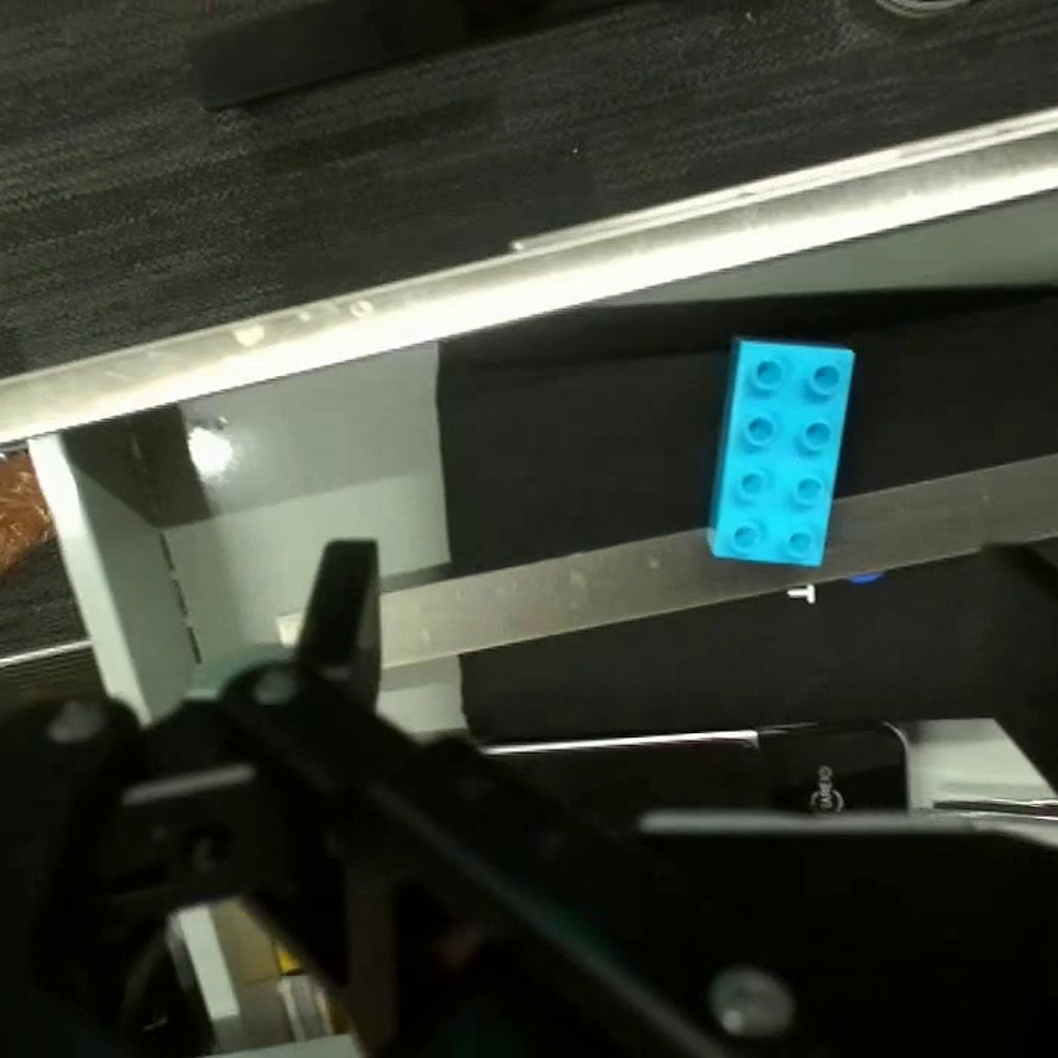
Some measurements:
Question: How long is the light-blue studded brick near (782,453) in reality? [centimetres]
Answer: 6.6 centimetres.

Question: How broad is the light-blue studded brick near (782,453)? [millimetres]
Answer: About 35 millimetres across.

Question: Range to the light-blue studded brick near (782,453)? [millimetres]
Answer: 318 millimetres from the camera.

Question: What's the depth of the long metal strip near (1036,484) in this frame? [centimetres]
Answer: Somewhere near 34.1 centimetres.

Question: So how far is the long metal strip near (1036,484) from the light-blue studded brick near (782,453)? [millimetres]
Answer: Looks like 90 millimetres.

